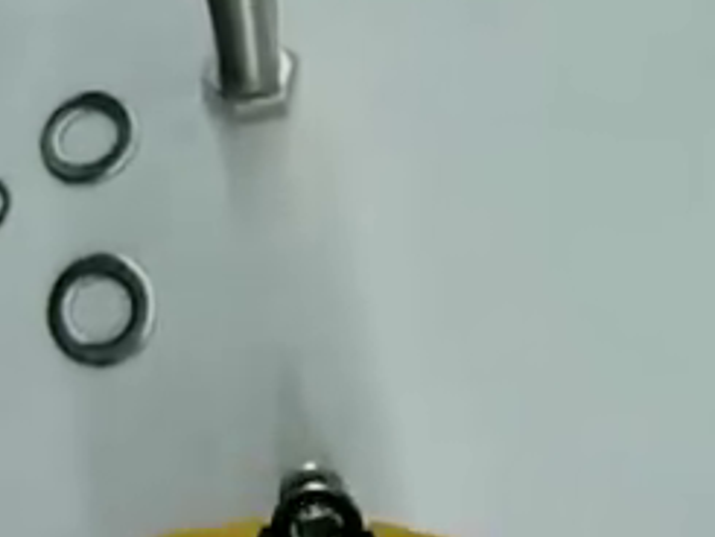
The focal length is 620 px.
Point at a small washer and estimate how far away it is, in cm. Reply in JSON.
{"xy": [115, 269], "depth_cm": 19.3}
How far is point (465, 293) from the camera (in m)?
0.19
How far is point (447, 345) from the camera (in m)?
0.19
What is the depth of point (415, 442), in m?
0.18
